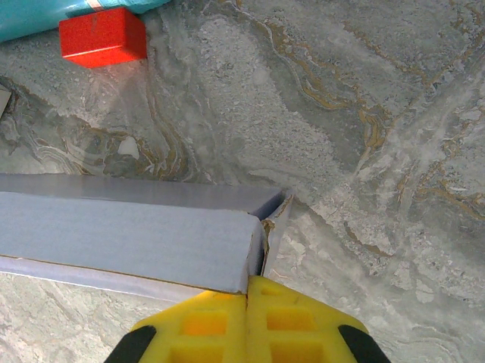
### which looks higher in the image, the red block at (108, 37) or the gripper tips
the red block at (108, 37)

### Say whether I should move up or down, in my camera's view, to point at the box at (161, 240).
up

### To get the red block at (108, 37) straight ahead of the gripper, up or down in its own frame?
up

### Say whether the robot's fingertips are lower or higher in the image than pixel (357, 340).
higher

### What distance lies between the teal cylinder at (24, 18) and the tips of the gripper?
around 29.4 centimetres

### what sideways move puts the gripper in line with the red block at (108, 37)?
10.3 centimetres to the left

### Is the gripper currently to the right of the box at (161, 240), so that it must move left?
yes

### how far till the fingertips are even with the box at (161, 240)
around 0.7 centimetres

